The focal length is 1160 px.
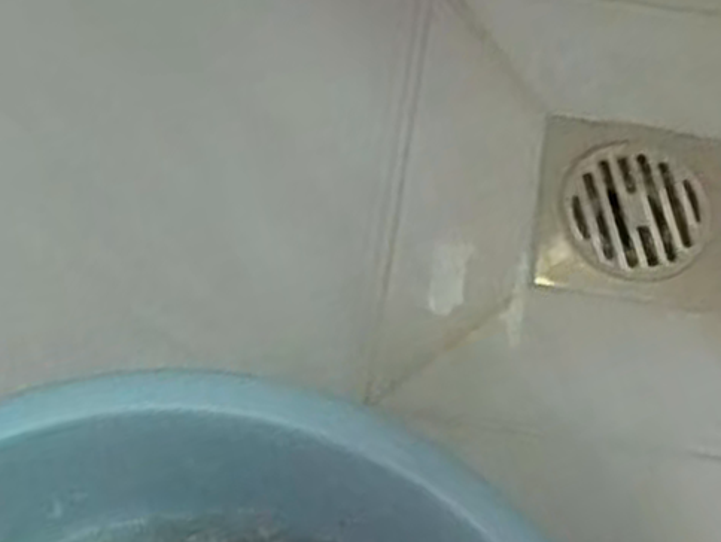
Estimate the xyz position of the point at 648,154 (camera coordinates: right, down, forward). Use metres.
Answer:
(0.152, -0.062, 0.611)

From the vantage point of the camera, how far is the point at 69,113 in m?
0.624

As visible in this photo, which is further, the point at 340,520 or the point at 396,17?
the point at 396,17

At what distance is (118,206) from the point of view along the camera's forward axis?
607 mm

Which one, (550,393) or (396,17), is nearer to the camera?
(550,393)

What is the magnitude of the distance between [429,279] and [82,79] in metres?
0.219

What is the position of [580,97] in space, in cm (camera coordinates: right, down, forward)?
(11.8, -9.3, 62.1)

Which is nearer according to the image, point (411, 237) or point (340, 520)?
point (340, 520)

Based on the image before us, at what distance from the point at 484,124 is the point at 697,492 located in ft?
0.712

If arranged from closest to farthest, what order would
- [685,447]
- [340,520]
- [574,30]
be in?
[340,520] < [685,447] < [574,30]

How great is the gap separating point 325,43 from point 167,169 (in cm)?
10.9

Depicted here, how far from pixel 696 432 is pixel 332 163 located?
9.03 inches

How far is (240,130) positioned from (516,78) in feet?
0.495

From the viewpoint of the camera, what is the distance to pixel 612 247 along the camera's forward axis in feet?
1.951

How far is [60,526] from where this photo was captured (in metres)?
0.484

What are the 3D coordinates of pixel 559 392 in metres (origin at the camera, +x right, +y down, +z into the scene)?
(0.099, 0.060, 0.572)

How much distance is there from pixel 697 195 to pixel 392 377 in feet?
0.623

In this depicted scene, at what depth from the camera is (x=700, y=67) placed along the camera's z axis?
627mm

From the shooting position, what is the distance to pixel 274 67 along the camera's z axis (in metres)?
0.631

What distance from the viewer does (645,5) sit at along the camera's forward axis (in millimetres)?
627

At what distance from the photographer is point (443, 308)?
0.582 meters

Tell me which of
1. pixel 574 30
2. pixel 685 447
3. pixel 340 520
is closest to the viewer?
pixel 340 520

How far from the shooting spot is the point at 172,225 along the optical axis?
603 millimetres
